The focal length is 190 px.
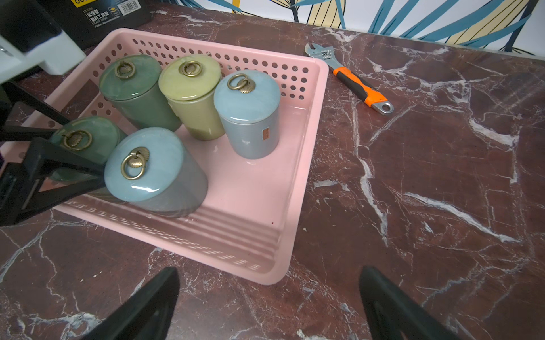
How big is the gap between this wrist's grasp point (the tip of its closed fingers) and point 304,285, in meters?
0.15

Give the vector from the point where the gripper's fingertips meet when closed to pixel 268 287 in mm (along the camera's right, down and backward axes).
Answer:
(0, 80, -127)

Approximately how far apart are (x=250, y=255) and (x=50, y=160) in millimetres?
201

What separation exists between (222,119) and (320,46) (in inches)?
10.85

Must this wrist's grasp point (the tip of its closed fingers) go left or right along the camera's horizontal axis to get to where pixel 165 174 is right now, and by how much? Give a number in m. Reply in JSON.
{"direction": "left", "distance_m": 0.101}

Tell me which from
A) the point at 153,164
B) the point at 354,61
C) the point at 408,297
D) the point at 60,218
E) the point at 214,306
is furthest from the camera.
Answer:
the point at 354,61

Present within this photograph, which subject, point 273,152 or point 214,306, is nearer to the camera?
point 214,306

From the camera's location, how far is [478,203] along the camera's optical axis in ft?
0.83

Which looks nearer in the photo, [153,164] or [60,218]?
[153,164]

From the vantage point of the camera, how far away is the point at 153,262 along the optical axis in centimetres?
23.9

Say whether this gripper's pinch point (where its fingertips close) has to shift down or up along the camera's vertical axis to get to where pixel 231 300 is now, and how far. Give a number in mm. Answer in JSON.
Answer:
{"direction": "down", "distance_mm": 91}

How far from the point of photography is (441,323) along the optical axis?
0.665ft

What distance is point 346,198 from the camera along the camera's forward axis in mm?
261

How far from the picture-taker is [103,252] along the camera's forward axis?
246mm

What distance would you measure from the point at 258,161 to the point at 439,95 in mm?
330

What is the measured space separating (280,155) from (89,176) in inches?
8.80

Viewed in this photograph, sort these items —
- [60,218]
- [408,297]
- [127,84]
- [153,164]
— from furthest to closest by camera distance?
[60,218] → [127,84] → [153,164] → [408,297]

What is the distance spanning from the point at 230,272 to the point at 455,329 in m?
0.24

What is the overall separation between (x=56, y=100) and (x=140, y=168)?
186 mm

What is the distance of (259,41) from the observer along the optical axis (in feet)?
1.34

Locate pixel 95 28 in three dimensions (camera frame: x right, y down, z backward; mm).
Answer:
(-364, -274, -405)

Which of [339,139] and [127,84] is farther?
[339,139]

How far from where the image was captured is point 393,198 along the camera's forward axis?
25.9 cm

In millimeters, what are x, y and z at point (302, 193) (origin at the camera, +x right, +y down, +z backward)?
(33, 23, -180)

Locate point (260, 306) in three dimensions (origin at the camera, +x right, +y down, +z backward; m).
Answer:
(-0.008, 0.146, -0.215)

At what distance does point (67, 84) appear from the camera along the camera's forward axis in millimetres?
257

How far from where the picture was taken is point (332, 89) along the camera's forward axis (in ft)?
1.13
